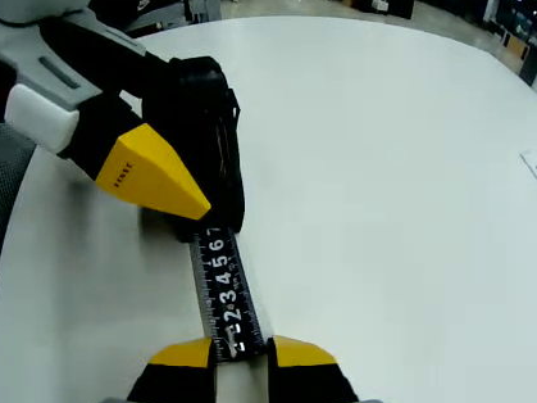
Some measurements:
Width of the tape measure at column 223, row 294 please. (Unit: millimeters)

25 mm.

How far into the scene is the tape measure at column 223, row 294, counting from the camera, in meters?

0.127 m.

